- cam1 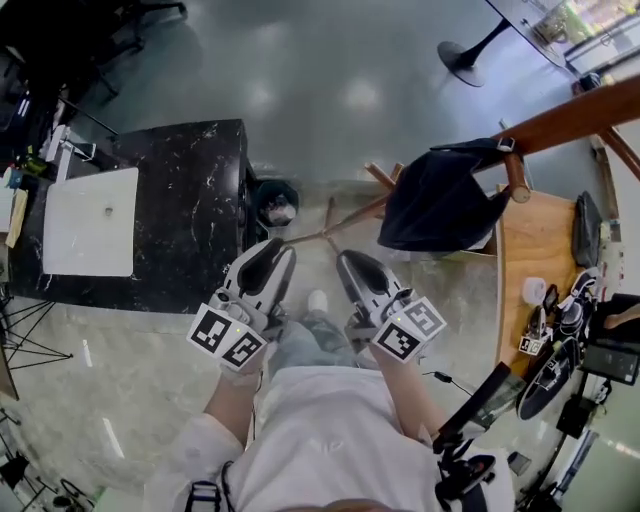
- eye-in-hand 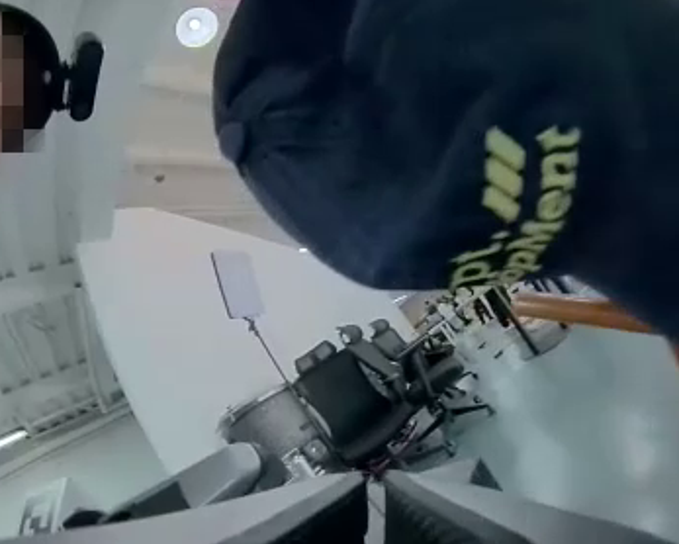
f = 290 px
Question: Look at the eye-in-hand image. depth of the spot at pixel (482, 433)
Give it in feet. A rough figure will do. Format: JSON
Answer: {"value_ft": 5}

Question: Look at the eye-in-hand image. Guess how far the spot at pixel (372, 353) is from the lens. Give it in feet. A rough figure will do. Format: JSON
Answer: {"value_ft": 7}

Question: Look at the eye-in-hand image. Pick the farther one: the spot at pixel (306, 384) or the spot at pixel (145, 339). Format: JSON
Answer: {"value": "spot at pixel (306, 384)"}

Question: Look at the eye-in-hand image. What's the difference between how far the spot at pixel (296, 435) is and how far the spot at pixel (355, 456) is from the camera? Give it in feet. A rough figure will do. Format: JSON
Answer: {"value_ft": 1}

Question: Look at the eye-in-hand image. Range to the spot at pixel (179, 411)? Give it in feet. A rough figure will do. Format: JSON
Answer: {"value_ft": 5}

